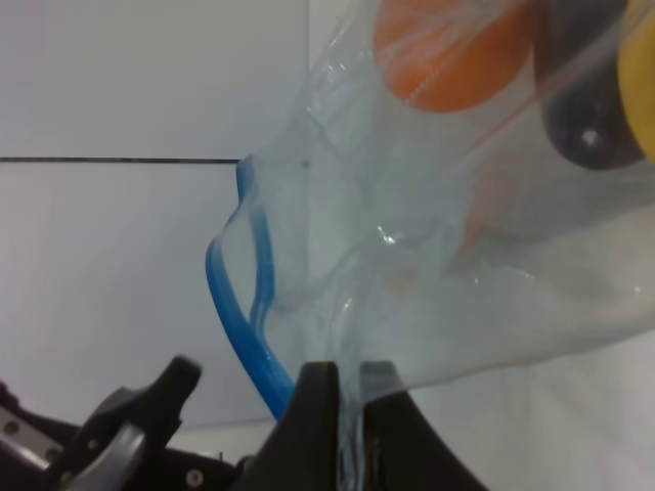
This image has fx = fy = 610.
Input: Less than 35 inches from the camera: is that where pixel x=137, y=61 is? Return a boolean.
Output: True
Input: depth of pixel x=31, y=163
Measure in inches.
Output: 20.8 inches.
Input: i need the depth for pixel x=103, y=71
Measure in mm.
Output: 530 millimeters.
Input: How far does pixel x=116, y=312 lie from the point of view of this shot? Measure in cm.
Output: 53.7 centimeters.
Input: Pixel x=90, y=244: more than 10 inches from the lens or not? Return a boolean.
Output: True
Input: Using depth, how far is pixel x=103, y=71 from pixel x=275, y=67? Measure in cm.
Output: 14.6 centimeters.
